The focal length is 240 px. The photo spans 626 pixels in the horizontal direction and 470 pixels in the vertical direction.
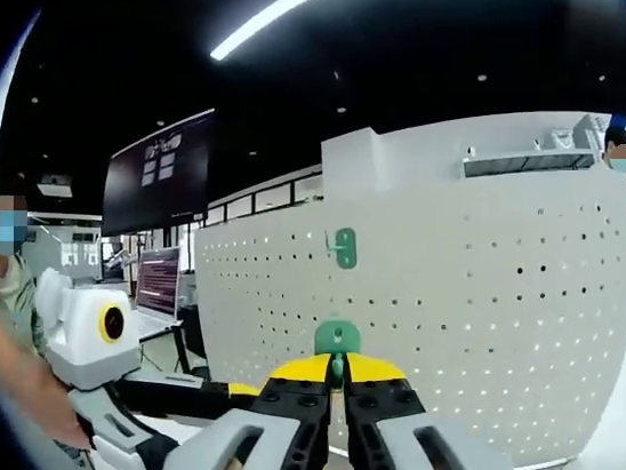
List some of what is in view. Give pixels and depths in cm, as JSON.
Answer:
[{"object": "pegboard", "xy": [481, 304], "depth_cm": 17.8}, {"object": "mounted green hook", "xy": [346, 246], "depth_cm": 26.4}, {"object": "green hook assembly", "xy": [337, 335], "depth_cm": 12.0}]

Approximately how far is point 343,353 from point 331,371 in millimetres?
18

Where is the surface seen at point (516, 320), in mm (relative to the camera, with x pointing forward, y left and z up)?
(154, -188, -80)

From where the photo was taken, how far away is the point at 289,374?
8.1cm

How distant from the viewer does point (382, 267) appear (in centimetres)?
24.0

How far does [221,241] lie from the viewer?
41.2cm

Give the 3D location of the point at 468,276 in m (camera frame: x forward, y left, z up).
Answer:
(0.188, -0.143, -0.038)

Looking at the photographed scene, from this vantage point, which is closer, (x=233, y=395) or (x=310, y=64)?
(x=233, y=395)

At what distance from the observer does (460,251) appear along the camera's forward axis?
194 millimetres

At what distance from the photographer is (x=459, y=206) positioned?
7.69 inches

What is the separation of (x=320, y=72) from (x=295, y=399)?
2.706 meters

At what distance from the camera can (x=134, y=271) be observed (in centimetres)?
379.7

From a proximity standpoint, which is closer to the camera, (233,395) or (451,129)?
(233,395)

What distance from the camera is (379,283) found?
24.1 centimetres

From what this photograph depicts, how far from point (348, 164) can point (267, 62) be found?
157.5cm

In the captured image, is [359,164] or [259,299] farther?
[359,164]

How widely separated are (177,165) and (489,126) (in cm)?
290.3

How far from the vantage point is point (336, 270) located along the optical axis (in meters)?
0.271
